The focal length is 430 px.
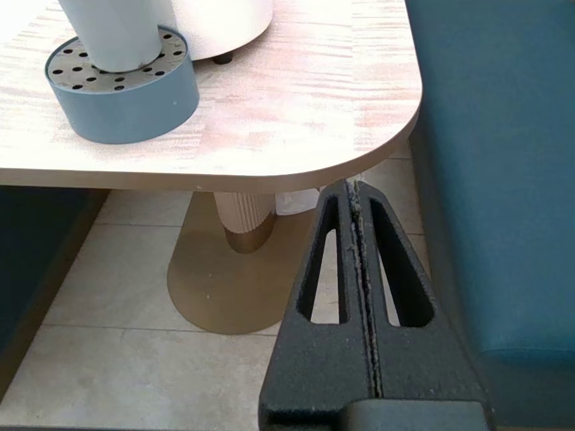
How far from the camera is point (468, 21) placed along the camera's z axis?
1111 millimetres

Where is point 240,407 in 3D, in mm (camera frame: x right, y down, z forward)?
(-100, 413, 933)

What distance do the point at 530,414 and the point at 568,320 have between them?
0.250m

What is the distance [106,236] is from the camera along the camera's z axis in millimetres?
1276

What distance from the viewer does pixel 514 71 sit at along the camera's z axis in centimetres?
94.3

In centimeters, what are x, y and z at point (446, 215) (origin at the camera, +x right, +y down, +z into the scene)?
(27.9, 0.0, 74.0)

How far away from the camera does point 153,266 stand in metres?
1.193

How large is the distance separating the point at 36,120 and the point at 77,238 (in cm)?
87.8

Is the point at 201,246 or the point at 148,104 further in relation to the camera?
the point at 201,246

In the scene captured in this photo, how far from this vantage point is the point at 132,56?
0.362 m

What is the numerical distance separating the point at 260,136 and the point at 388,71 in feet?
0.502

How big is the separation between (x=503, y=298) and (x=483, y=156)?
299 millimetres

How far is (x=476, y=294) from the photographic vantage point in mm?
607

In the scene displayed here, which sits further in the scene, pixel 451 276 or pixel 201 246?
pixel 201 246

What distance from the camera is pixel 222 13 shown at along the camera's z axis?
420 mm

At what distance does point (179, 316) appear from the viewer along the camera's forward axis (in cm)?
108.9

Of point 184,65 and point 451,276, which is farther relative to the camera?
point 451,276

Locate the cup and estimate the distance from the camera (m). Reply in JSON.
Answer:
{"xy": [106, 18], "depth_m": 0.337}
